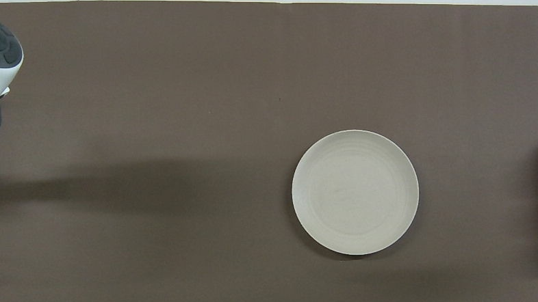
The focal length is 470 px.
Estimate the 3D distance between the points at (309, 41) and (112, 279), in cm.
57.3
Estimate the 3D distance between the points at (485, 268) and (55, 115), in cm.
83.8
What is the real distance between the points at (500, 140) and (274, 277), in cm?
49.2
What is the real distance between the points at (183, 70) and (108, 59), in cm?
14.4
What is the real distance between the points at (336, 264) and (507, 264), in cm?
30.8
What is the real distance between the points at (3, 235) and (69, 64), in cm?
33.8
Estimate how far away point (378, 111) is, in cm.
87.7
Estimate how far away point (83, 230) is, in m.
0.849
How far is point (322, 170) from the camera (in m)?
0.858
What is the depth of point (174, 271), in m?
0.844
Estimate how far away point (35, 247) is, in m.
0.843
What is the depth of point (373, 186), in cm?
85.1
